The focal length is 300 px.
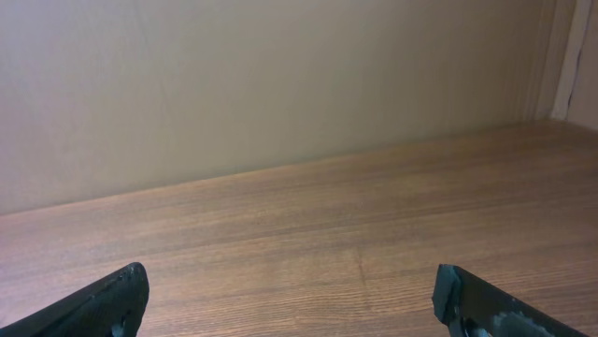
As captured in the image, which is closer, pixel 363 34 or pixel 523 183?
pixel 523 183

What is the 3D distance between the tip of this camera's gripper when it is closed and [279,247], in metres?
0.32

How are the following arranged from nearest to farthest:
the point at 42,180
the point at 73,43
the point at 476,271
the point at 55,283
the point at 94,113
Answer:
the point at 476,271 < the point at 55,283 < the point at 73,43 < the point at 94,113 < the point at 42,180

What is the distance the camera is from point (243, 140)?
0.62 meters

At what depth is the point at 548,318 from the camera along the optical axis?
0.06 m

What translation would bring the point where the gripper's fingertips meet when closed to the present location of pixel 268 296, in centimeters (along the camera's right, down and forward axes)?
(-3.0, 10.6, 23.6)

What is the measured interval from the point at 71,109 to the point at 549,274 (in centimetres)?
77.4

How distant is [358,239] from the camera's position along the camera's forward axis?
15.34 inches

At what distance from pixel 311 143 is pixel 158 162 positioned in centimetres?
32.4

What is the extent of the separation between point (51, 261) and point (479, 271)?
1.927 feet

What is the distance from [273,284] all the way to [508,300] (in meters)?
0.30

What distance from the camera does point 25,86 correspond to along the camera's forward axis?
0.56m

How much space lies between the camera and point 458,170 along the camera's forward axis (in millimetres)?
493

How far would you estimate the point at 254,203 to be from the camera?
51.4 centimetres

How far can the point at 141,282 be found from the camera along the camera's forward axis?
91 mm

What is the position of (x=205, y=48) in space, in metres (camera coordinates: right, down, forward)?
(-0.166, -0.217, 0.550)

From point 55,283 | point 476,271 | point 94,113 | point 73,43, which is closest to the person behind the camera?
point 476,271

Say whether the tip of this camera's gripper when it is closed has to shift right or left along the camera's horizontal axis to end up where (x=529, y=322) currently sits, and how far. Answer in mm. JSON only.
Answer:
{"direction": "right", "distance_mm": 48}

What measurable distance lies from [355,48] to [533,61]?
350mm

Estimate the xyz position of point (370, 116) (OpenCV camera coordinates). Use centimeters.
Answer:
(15.1, -10.3, 61.6)

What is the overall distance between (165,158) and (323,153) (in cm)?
33.1

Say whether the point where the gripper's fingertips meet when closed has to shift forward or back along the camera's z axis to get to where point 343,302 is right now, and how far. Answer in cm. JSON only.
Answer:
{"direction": "forward", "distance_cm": 21.2}

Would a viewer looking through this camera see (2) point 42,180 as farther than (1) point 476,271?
Yes

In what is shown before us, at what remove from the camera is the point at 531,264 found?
30.7 cm

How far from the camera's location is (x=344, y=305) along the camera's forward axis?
30.3 cm

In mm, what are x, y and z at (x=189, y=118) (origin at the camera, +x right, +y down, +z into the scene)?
(-212, -97, 601)
